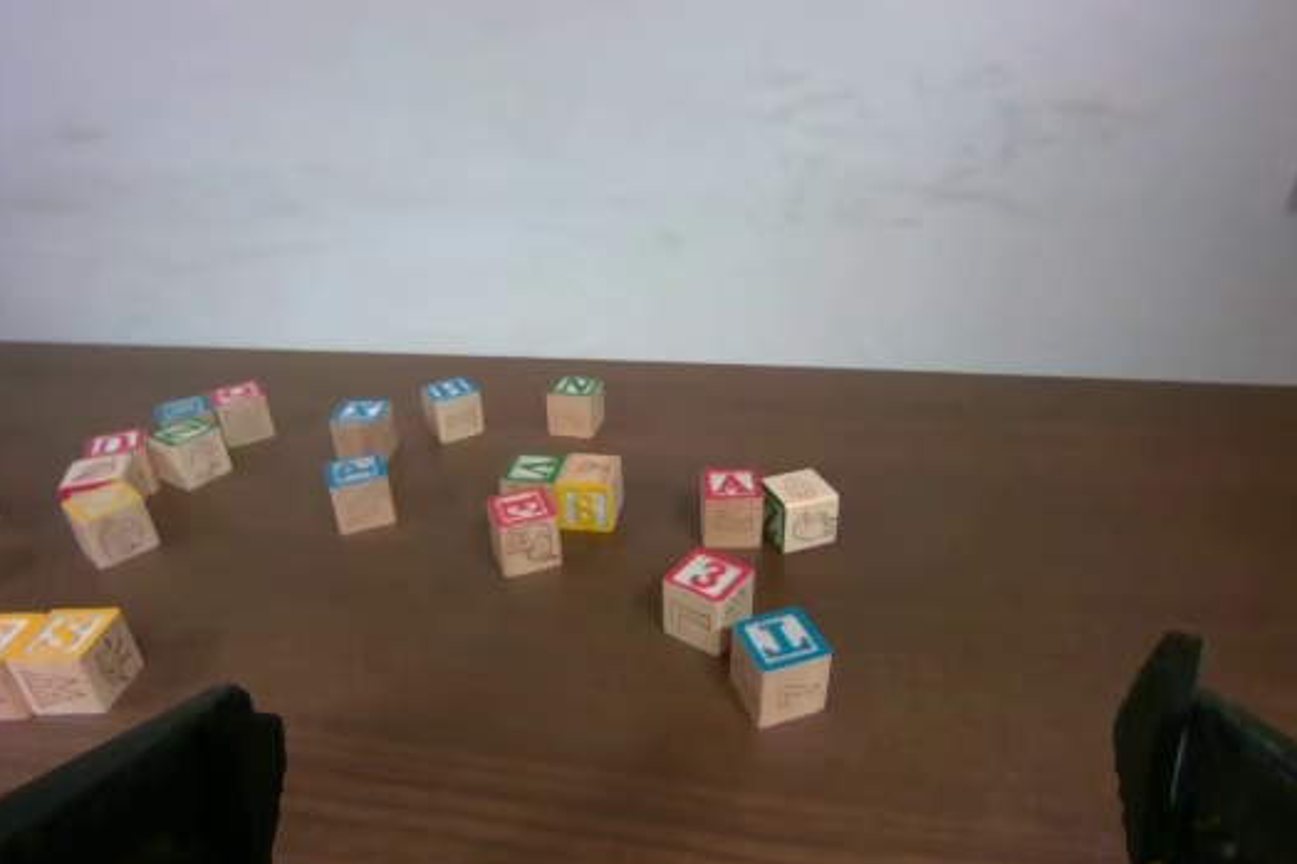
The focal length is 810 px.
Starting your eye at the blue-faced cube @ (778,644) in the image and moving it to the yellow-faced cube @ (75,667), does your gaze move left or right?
left
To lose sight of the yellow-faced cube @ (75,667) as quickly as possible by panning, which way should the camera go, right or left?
right
